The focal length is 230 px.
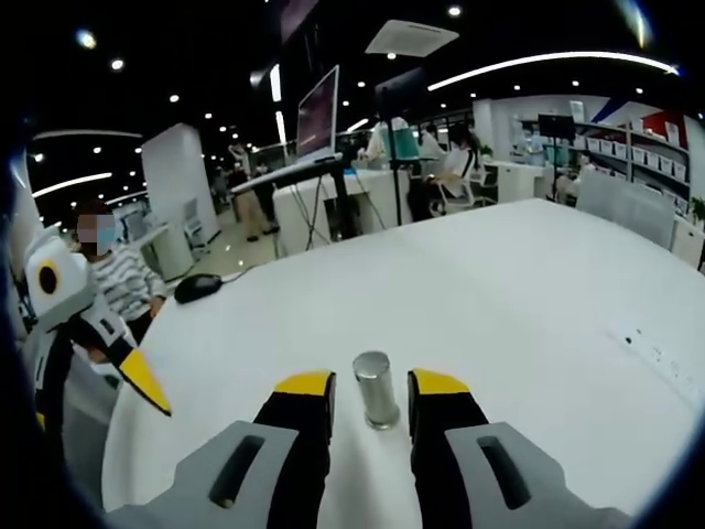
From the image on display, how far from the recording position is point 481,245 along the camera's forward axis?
38.0 centimetres

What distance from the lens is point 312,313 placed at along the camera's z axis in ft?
0.90

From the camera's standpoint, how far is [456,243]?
40.1 centimetres

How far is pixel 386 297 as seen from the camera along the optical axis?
0.28m

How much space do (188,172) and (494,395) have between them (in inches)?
186.75

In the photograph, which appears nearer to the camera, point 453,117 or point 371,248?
point 371,248

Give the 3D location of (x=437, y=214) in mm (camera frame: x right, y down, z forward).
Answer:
(732, -543, 2204)

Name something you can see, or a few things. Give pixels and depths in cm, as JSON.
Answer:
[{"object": "matte white table", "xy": [530, 287], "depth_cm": 24.8}]

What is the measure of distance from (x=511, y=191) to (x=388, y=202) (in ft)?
6.52

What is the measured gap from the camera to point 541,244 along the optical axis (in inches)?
13.80

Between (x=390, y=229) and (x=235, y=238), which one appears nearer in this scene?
(x=390, y=229)

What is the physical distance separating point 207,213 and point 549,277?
16.287 feet

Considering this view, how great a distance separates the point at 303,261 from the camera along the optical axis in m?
0.42

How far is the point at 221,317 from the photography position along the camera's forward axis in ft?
0.94

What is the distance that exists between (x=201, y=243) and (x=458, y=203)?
147.92 inches

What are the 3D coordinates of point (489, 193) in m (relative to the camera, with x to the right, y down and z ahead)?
(1.910, -1.152, 3.069)

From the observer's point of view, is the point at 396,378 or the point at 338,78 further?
the point at 338,78

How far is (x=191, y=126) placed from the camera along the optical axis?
2925 millimetres
